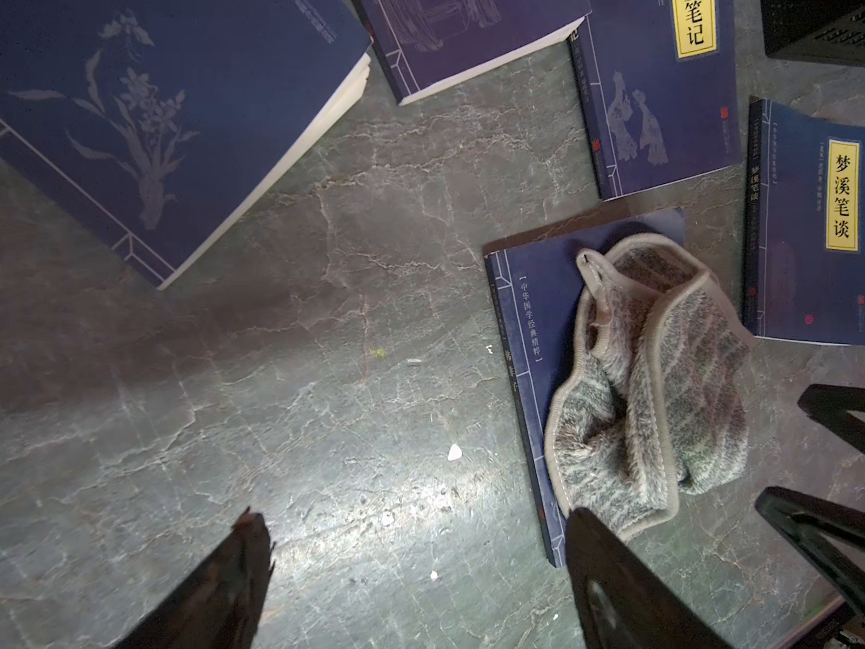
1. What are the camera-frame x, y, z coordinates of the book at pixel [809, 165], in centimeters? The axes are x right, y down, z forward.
(34.5, -12.9, 32.0)
